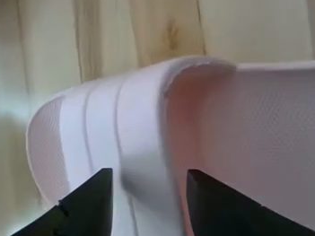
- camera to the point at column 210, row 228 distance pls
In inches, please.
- Close to 3.3 in.
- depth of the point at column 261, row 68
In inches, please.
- Estimated at 5.7 in.
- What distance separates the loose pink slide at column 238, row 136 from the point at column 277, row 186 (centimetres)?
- That's roughly 2.9 cm.
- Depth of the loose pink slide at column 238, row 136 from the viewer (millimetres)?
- It's roughly 149 mm from the lens.
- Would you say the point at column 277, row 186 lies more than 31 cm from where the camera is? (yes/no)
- No
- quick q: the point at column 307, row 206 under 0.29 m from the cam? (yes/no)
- Yes
